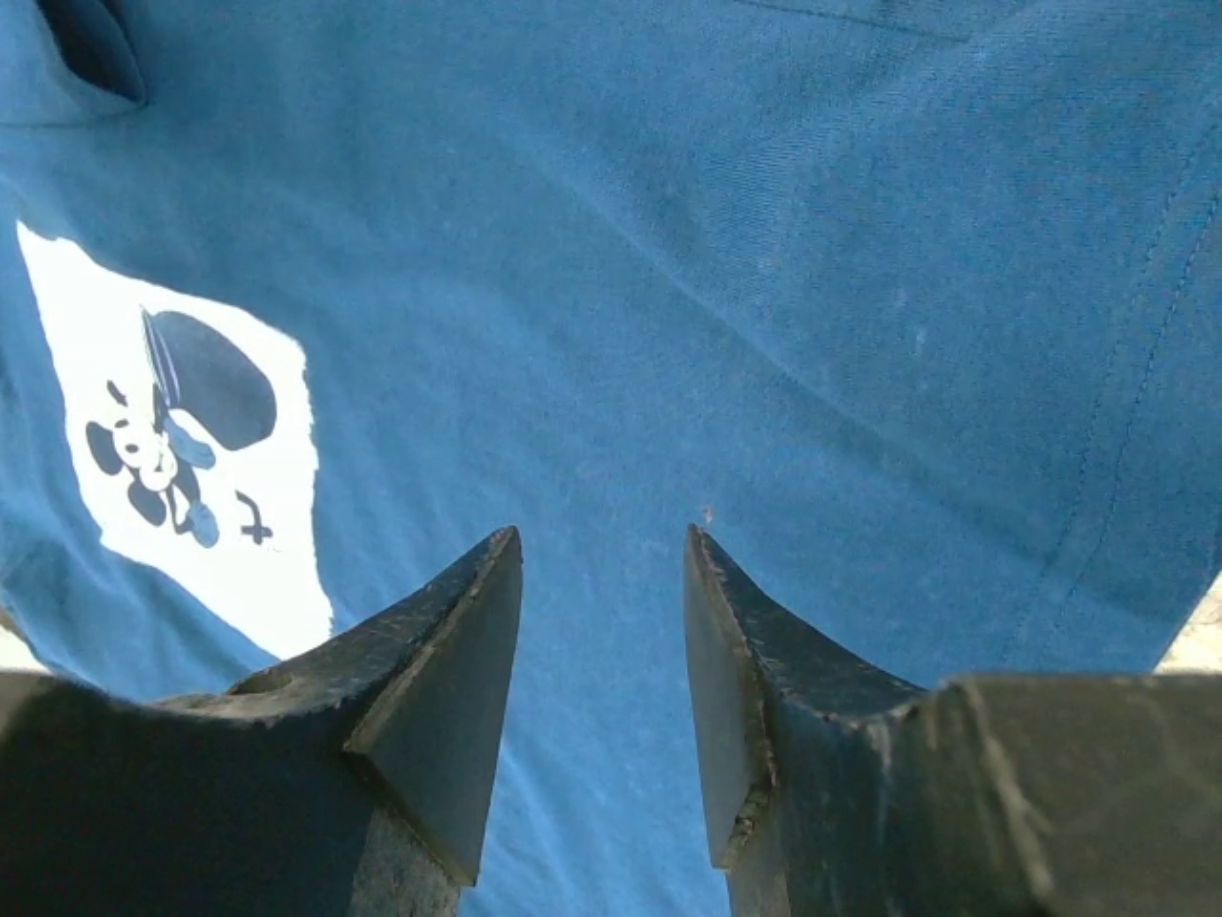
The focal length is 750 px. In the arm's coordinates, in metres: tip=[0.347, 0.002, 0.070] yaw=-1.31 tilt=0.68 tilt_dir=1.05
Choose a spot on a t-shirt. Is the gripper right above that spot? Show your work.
T-shirt: at (842, 285)
Going straight down, the gripper lands at: (716, 451)
Gap right in the image ~ 0.029 m
Gap up in the image ~ 0.045 m
Image right, in the arm's axes = (cos(yaw), sin(yaw)) = (cos(-1.31), sin(-1.31)) = (0.258, -0.966)
Image up, in the arm's axes = (-sin(yaw), cos(yaw)) = (0.966, 0.258)
Move = gap right * image right + gap up * image up = 0.029 * (0.258, -0.966) + 0.045 * (0.966, 0.258) = (0.051, -0.016) m
New position = tip + move = (0.347, 0.002) + (0.051, -0.016) = (0.398, -0.014) m
Length of the move = sqrt(0.051**2 + (-0.016)**2) = 0.053 m
Lined up (within 0.02 m)? 0.053 >= 0.02, so no
